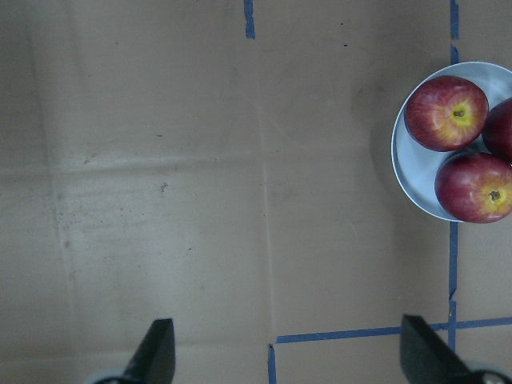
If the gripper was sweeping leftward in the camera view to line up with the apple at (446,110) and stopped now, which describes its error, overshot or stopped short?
Overshot.
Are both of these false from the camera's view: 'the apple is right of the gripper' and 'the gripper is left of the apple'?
No.
